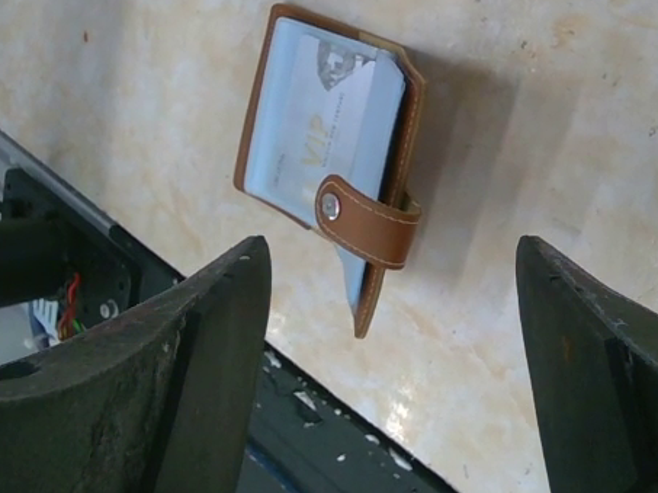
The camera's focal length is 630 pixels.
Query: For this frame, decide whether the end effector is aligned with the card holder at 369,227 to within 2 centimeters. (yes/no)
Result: no
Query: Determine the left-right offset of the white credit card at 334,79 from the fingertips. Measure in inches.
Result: 1.2 inches to the left
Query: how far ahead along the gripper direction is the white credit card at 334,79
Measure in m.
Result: 0.141 meters
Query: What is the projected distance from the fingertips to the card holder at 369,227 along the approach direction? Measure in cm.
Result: 3.9 centimeters
